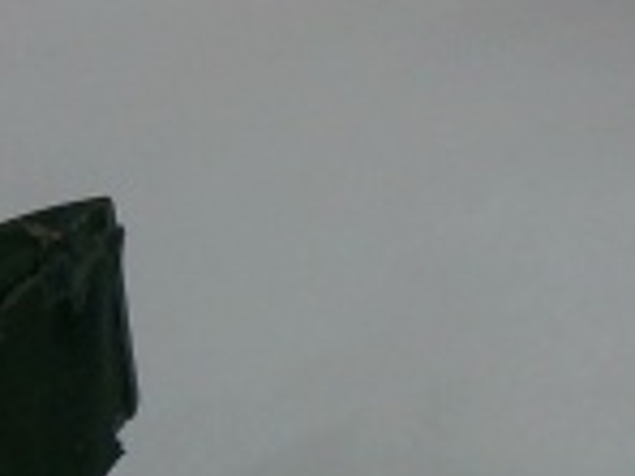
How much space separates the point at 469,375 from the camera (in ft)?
0.65

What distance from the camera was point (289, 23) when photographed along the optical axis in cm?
30.8

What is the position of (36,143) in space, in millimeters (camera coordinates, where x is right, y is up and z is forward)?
(-75, 26, 273)

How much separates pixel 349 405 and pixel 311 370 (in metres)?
0.01

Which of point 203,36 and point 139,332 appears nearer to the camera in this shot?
point 139,332

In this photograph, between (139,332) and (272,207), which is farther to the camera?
(272,207)

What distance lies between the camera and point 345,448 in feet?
0.62

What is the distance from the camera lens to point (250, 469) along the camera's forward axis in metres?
0.19

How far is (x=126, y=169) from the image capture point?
260mm

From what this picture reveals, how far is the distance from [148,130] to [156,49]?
1.67 inches

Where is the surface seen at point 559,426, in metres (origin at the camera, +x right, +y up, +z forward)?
(0.049, -0.038, 0.185)

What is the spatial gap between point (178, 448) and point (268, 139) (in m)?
0.10

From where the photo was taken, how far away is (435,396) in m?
0.19

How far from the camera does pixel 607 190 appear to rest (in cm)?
23.3

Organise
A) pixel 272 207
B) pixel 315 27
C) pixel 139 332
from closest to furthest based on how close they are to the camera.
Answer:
pixel 139 332 < pixel 272 207 < pixel 315 27

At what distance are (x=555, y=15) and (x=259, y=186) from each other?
0.12m

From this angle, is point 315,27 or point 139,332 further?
point 315,27

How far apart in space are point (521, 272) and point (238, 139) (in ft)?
0.30

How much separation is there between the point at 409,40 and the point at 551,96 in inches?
2.07

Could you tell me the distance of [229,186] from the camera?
0.823ft

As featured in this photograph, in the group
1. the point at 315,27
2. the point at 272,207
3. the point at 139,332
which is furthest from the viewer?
the point at 315,27

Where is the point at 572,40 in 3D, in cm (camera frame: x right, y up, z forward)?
(8.1, 6.3, 28.5)

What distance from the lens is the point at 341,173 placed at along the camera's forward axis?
0.820ft
